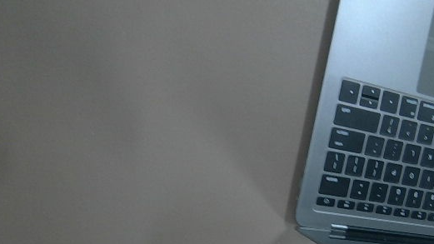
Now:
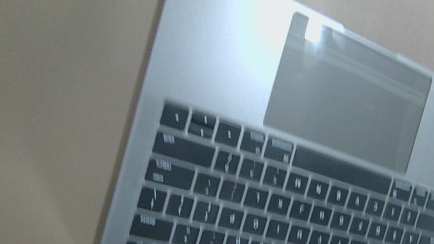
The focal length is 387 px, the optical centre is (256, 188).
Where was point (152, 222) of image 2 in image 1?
[335, 180]
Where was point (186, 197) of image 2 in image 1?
[359, 159]
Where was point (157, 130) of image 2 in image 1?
[336, 105]
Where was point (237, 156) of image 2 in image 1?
[397, 121]
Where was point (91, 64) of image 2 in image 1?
[285, 56]
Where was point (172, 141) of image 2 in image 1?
[348, 112]
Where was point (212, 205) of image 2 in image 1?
[379, 163]
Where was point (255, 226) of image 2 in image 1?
[411, 178]
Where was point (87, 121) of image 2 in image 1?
[284, 103]
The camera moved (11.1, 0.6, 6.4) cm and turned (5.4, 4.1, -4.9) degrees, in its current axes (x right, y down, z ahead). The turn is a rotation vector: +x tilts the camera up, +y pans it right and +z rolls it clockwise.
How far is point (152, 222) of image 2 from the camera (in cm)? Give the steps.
Match in image 1: (335, 180)
Lens distortion: small
With the camera's turn undone = (335, 180) rotated by (-5.4, -4.1, 4.9) degrees = (306, 222)
Parallax in x = 306 − 152 = 154 px
Pixels from centre = 306 − 256 = 50 px
Depth = (focal length × move right − pixels from centre × move ahead) / parallax = (387 × 11.1 − 50 × 6.4) / 154 = (4295.7 − 320) / 154 = 3975.7 / 154 = 25.8 cm
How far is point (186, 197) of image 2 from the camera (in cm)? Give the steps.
Match in image 1: (359, 159)
Lens distortion: small
With the camera's turn undone = (359, 159) rotated by (-5.4, -4.1, 4.9) degrees = (330, 203)
Parallax in x = 330 − 186 = 144 px
Pixels from centre = 330 − 256 = 74 px
Depth = (focal length × move right − pixels from centre × move ahead) / parallax = (387 × 11.1 − 74 × 6.4) / 144 = (4295.7 − 473.6) / 144 = 3822.1 / 144 = 26.5 cm
